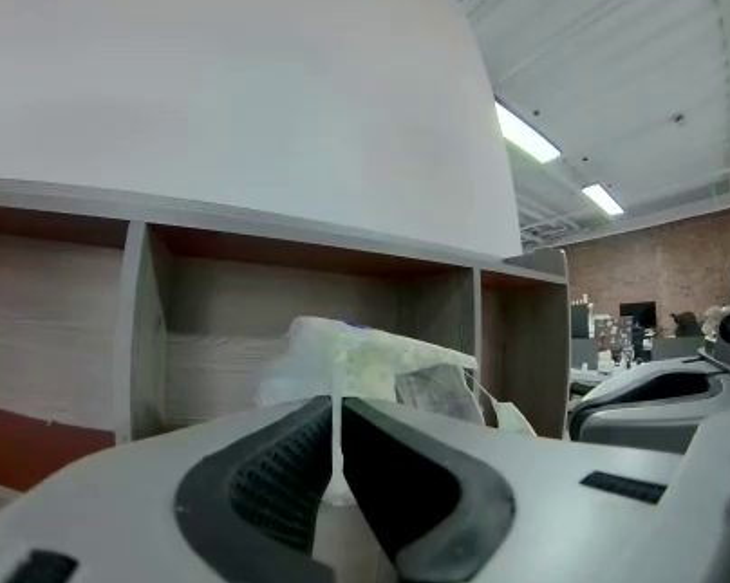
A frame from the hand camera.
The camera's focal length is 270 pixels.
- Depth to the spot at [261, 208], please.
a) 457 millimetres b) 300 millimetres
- b) 300 millimetres
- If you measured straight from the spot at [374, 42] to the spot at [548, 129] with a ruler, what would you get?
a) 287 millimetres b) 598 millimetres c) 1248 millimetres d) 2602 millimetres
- d) 2602 millimetres
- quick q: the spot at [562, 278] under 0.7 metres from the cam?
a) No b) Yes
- b) Yes
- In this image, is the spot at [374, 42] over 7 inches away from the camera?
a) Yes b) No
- a) Yes
